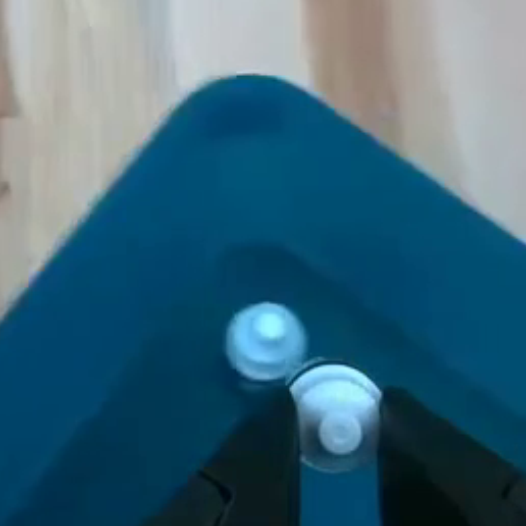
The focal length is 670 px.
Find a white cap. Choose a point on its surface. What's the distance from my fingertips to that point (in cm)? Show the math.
Where the fingertips would meet: pixel (334, 413), depth ≈ 10.9 cm
White cap: pixel (266, 333), depth ≈ 14.2 cm
Ahead = object depth - fingertip depth = 14.2 - 10.9 = 3.3 cm
Right of the fingertips ≈ -1.1 cm
Down from the fingertips ≈ -1.1 cm
Total distance = √(ahead² + right² + down²) = √(3.3² + (-1.1)² + (-1.1)²) = 3.6 cm
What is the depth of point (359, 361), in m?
0.189
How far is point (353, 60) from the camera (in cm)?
21.4
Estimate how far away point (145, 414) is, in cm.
18.2
